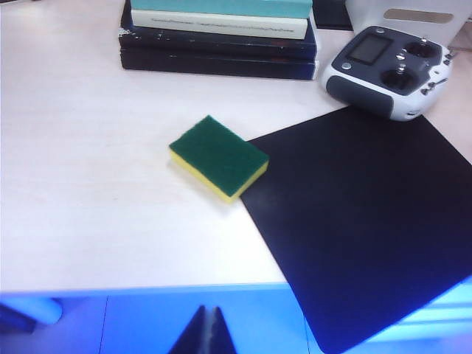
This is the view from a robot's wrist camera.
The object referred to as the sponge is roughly 10.3 centimeters long.
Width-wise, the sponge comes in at 7.2 centimeters.
